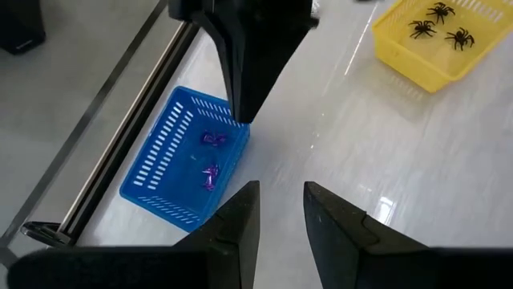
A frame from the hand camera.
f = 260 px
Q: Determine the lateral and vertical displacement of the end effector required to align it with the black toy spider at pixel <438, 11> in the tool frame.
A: right: 23 centimetres, up: 11 centimetres
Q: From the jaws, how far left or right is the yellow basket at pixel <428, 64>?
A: right: 17 centimetres
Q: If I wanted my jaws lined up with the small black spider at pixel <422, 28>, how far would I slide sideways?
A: right: 21 centimetres
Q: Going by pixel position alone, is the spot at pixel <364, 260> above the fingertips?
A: no
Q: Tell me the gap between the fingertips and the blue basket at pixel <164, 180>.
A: 28 centimetres
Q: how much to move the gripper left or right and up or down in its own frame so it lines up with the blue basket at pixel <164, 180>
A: left: 14 centimetres, down: 11 centimetres
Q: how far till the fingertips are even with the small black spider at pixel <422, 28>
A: 28 centimetres
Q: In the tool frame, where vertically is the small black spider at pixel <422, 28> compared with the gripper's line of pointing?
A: up: 9 centimetres
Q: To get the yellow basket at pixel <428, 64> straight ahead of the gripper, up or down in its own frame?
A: up
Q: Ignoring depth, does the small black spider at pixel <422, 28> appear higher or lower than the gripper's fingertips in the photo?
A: higher
